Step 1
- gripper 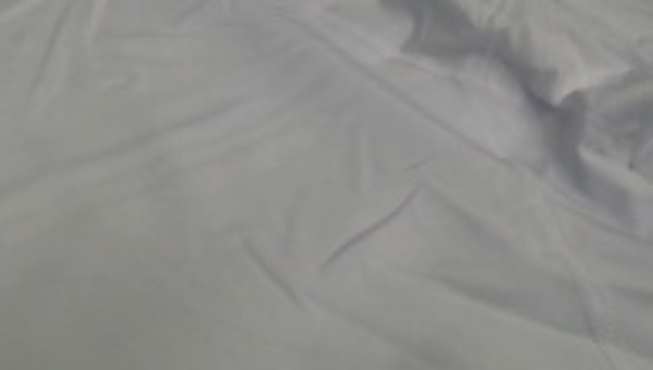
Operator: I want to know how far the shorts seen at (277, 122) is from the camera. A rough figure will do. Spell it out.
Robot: twenty-two centimetres
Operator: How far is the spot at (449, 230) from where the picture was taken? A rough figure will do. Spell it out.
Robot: twenty-one centimetres
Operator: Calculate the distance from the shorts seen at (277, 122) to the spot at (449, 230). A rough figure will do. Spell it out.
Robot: six centimetres
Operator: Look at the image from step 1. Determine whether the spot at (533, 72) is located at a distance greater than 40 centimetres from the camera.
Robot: nope
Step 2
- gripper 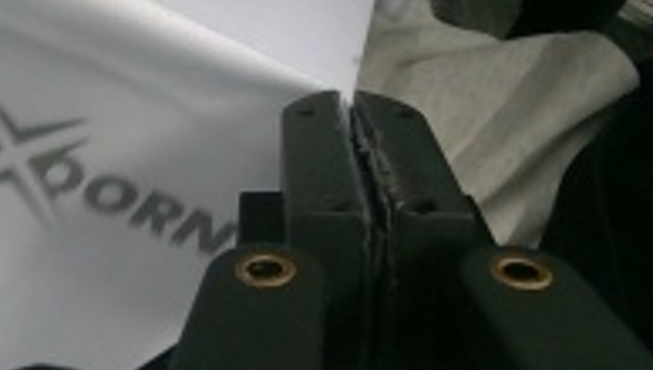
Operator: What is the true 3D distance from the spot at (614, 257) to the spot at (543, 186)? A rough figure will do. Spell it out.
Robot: six centimetres
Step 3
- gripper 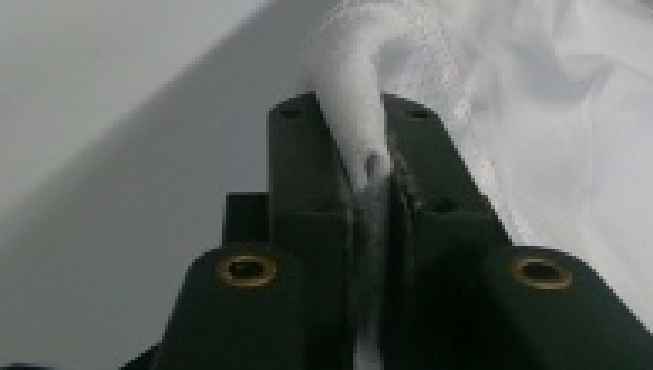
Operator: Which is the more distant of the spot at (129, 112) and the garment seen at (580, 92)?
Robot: the garment seen at (580, 92)
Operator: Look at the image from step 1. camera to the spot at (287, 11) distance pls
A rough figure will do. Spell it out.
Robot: twenty-six centimetres
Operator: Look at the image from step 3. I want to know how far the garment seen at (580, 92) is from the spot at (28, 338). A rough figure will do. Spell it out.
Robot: sixteen centimetres
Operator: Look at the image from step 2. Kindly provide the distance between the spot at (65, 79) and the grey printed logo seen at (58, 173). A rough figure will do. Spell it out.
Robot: two centimetres
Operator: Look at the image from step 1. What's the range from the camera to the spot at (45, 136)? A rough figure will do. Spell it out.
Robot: twenty centimetres
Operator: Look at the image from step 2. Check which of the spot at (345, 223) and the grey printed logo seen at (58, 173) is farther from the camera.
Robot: the grey printed logo seen at (58, 173)
